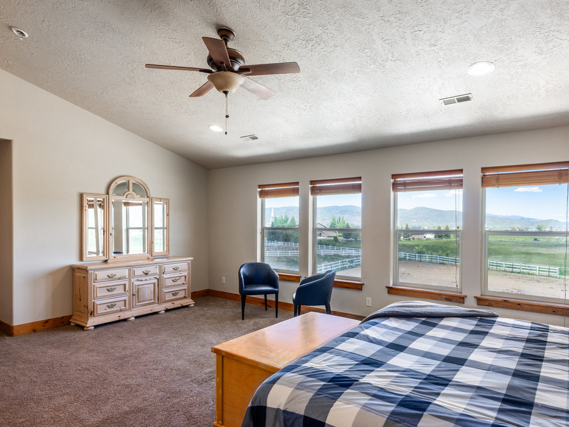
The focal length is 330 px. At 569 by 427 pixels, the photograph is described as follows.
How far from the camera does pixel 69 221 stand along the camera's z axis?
4.55 metres

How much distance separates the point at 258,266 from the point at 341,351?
370 centimetres

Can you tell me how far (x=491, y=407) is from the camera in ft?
3.67

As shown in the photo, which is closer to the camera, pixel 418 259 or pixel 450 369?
pixel 450 369

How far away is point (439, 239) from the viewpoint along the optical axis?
13.8 ft

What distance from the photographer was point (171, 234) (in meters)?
5.83

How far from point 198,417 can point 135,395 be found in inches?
25.8

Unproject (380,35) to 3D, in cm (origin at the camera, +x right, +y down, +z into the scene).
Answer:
(72, -134, 248)

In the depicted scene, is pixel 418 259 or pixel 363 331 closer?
pixel 363 331

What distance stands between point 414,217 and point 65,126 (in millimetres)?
4855

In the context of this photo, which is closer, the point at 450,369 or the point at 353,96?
the point at 450,369

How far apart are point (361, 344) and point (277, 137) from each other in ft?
11.2

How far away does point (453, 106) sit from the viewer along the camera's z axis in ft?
10.8

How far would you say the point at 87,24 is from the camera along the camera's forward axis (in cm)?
291

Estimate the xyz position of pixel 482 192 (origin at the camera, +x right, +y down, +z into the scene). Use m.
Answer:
(2.34, -0.24, 3.89)

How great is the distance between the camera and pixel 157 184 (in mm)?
5600

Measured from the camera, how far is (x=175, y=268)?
17.6 ft

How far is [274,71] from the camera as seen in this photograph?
7.52 feet

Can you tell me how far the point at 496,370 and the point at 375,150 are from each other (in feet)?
11.7

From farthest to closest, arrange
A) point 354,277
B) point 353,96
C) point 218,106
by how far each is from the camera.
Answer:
1. point 354,277
2. point 218,106
3. point 353,96

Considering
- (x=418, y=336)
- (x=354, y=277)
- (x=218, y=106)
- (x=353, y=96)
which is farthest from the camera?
(x=354, y=277)

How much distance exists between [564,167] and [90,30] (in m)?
4.86

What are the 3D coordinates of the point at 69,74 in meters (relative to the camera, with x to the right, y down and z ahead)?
(-2.44, -1.58, 3.76)
